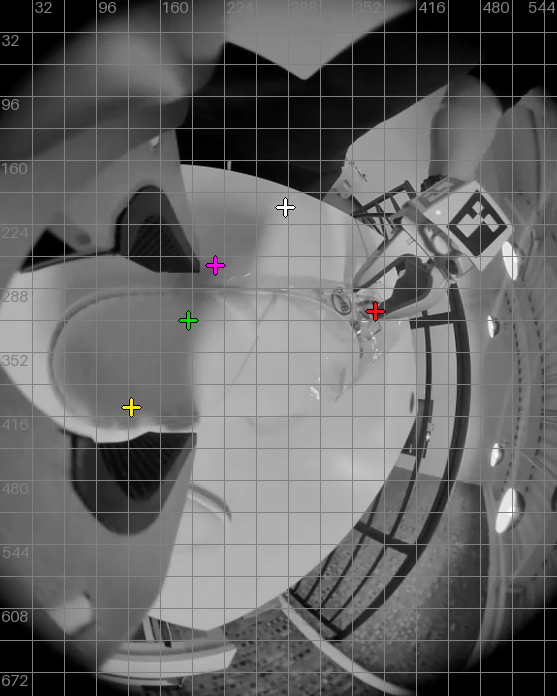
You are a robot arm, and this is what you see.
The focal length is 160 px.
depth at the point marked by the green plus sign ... 11 centimeters
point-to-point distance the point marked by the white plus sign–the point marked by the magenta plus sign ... 14 centimeters
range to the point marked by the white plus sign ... 17 centimeters
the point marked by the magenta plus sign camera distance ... 12 centimeters
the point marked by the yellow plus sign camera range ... 8 centimeters
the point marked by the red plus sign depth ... 22 centimeters
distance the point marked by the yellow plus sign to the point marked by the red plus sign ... 29 centimeters
